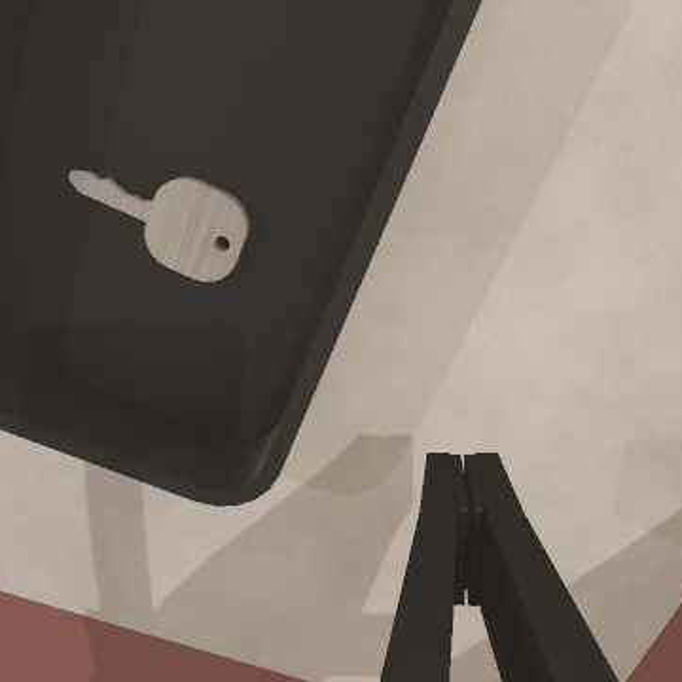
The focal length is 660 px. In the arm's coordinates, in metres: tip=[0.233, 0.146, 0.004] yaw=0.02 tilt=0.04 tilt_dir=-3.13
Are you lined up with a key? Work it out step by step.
Key: pixel (180, 222)
Where the gripper would land: (453, 398)
Gap right in the image ≈ -0.069 m
Gap up in the image ≈ 0.051 m
Image right, in the arm's axes = (cos(yaw), sin(yaw)) = (cos(0.02), sin(0.02)) = (1.000, 0.020)
Image up, in the arm's axes = (-sin(yaw), cos(yaw)) = (-0.020, 1.000)
Move = gap right × image right + gap up × image up = -0.069 × (1.000, 0.020) + 0.051 × (-0.020, 1.000) = (-0.070, 0.050) m
New position = tip + move = (0.233, 0.146) + (-0.070, 0.050) = (0.163, 0.196) m
Distance to move = √((-0.070)² + 0.050²) = 0.086 m
Lined up (within 0.02 m)? 0.086 ≥ 0.02, so no
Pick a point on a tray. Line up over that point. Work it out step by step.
Tray: pixel (78, 273)
Where the gripper would land: (453, 398)
Gap right in the image ≈ -0.099 m
Gap up in the image ≈ 0.037 m
Image right, in the arm's axes = (cos(yaw), sin(yaw)) = (cos(0.02), sin(0.02)) = (1.000, 0.020)
Image up, in the arm's axes = (-sin(yaw), cos(yaw)) = (-0.020, 1.000)
Move = gap right × image right + gap up × image up = -0.099 × (1.000, 0.020) + 0.037 × (-0.020, 1.000) = (-0.100, 0.035) m
New position = tip + move = (0.233, 0.146) + (-0.100, 0.035) = (0.133, 0.181) m
Distance to move = √((-0.100)² + 0.035²) = 0.106 m
Lined up before moving (within 0.02 m)? 0.106 ≥ 0.02, so no
